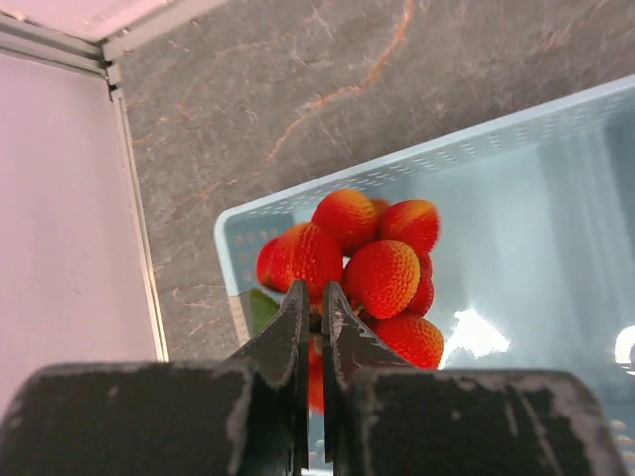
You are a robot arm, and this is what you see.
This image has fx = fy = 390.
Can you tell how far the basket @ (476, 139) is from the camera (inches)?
8.7 in
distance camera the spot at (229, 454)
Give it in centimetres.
2.9 cm
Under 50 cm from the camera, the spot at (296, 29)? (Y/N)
Y
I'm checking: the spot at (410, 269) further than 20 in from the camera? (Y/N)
N
